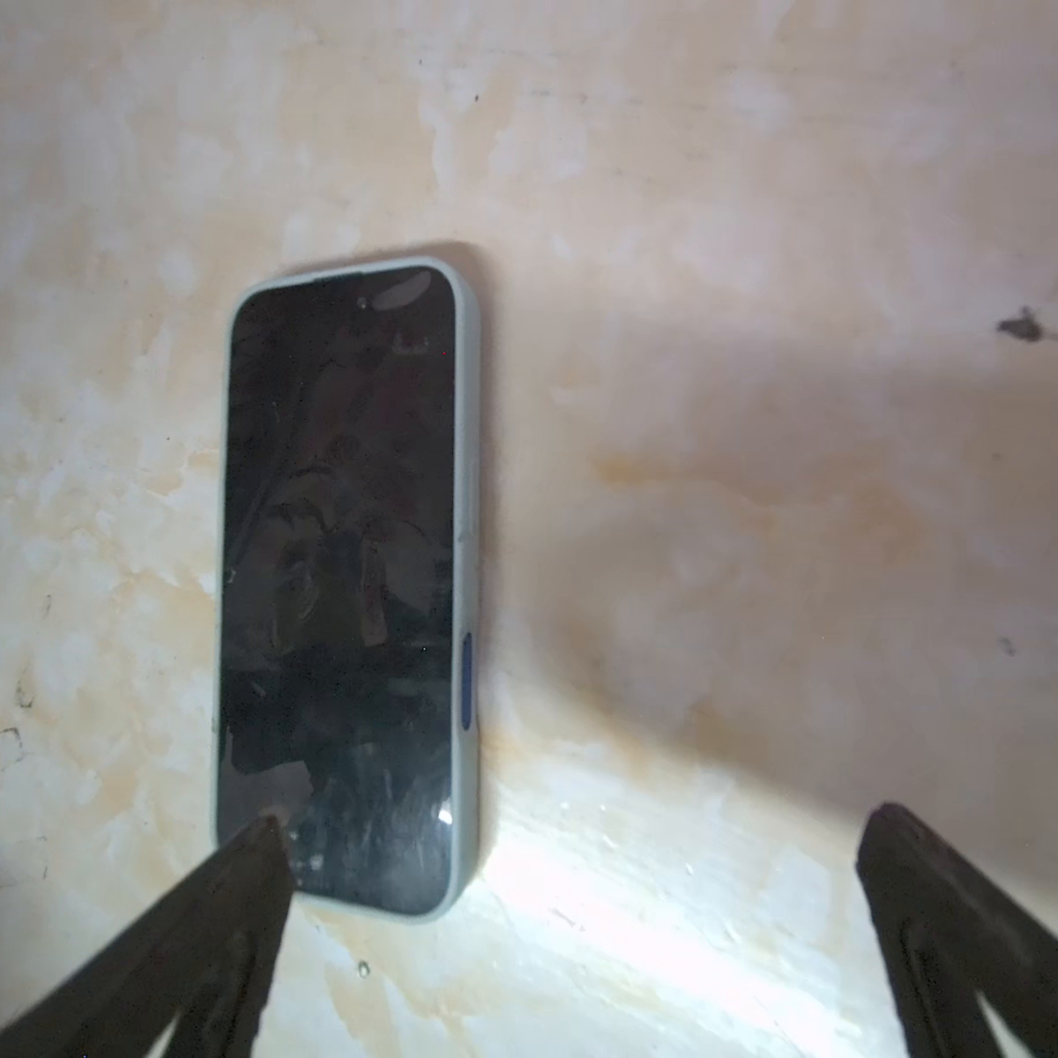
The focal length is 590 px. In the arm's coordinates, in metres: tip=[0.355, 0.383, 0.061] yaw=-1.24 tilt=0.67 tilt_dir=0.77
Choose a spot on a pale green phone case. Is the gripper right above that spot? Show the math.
Pale green phone case: pixel (468, 513)
Spot straight below the gripper: (630, 760)
Error right in the picture ~ -0.037 m
Error up in the picture ~ 0.054 m
Picture right, in the arm's axes = (cos(yaw), sin(yaw)) = (cos(-1.24), sin(-1.24)) = (0.325, -0.946)
Picture up, in the arm's axes = (-sin(yaw), cos(yaw)) = (0.946, 0.325)
Move = error right * picture right + error up * picture up = -0.037 * (0.325, -0.946) + 0.054 * (0.946, 0.325) = (0.039, 0.053) m
New position = tip + move = (0.355, 0.383) + (0.039, 0.053) = (0.394, 0.436) m
Distance to move = sqrt(0.039**2 + 0.053**2) = 0.066 m
Lined up (within 0.02 m)? 0.066 >= 0.02, so no
